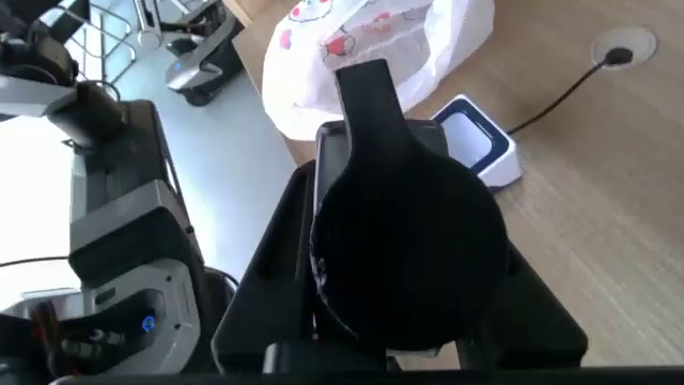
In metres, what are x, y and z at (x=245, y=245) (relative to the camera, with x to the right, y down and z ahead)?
(-0.424, 0.233, 1.528)

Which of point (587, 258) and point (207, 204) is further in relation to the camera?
point (207, 204)

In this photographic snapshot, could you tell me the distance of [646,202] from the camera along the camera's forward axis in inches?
12.44

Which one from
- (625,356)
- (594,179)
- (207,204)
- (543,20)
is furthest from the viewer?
(207,204)

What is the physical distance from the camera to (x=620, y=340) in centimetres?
28.9

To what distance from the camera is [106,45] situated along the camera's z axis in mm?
3092

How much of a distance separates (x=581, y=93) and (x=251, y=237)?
136.0cm

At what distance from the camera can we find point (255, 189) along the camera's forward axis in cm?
163.4

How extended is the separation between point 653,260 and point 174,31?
2.19 m

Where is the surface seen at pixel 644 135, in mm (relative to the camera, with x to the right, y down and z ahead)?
(296, -56, 336)

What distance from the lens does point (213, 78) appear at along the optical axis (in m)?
1.93

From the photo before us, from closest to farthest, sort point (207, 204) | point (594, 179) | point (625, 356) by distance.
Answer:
1. point (625, 356)
2. point (594, 179)
3. point (207, 204)

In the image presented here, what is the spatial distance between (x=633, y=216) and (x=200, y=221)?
169.2cm

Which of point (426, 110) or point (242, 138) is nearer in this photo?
point (426, 110)

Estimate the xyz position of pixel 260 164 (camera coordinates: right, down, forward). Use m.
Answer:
(-0.395, -0.138, 1.689)

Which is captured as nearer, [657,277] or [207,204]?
[657,277]

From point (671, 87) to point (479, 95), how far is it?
18.0 centimetres

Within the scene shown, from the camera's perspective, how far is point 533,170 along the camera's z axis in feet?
1.22

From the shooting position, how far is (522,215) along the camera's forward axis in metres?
0.36

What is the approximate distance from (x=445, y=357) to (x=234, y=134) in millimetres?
1727

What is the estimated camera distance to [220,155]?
184.2cm

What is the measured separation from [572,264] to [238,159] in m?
1.64

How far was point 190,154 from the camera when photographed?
1.96 m
